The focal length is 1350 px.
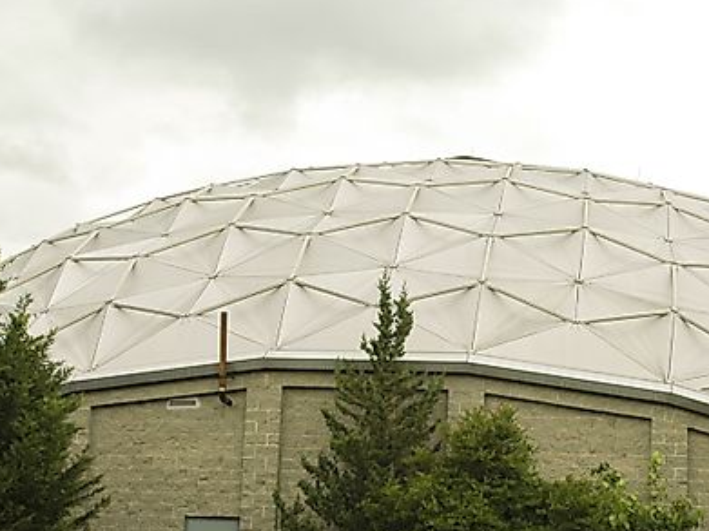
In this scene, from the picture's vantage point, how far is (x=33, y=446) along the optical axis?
21.0m

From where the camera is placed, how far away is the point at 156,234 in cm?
3435

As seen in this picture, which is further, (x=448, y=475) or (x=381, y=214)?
(x=381, y=214)

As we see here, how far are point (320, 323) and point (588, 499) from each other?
7314 millimetres

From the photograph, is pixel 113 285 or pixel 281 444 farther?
pixel 113 285

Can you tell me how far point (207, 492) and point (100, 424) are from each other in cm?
255

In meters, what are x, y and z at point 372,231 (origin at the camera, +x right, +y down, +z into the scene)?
(0.43, -0.78, 31.15)

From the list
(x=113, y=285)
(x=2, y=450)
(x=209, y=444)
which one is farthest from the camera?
(x=113, y=285)

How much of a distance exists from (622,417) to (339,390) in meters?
5.23

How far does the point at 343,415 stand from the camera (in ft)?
79.5

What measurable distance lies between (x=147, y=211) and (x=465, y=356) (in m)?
15.3

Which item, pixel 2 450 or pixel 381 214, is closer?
pixel 2 450

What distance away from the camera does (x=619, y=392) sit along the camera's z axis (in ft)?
79.5

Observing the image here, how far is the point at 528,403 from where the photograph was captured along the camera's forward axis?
24530 millimetres

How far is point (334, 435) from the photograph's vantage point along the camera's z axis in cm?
2306

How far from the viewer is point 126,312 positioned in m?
29.0

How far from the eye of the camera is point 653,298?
27662 millimetres

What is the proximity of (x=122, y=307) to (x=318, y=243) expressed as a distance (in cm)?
454

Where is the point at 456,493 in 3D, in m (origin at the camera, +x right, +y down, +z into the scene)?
(1.65, 3.72, 21.78)

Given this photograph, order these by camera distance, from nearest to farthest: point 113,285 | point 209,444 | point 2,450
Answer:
point 2,450, point 209,444, point 113,285

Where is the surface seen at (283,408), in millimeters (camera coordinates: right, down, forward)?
(-1310, 2667, 25195)

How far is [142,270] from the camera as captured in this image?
31.3m

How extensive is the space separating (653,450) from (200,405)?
28.0 ft
